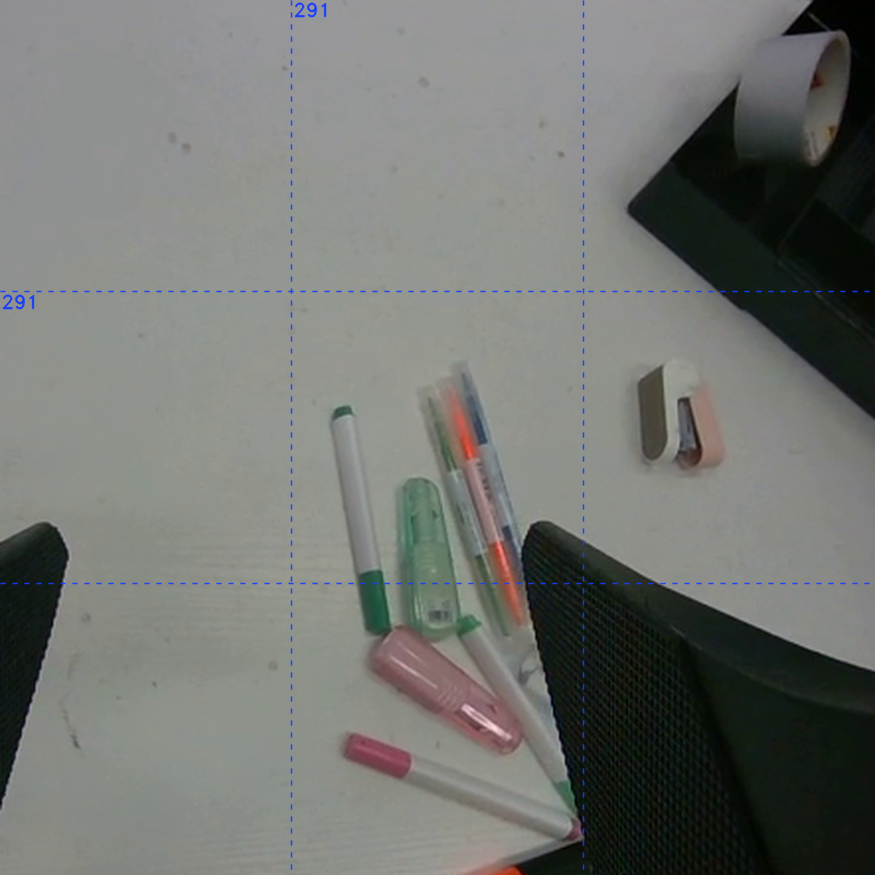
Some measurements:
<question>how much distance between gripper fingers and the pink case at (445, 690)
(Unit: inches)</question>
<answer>10.1in</answer>
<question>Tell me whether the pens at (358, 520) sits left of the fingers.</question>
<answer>no</answer>
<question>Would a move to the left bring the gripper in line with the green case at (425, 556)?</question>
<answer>no</answer>
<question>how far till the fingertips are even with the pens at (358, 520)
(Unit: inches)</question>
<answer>6.4in</answer>
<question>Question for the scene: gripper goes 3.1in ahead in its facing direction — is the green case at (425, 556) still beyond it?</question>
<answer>yes</answer>
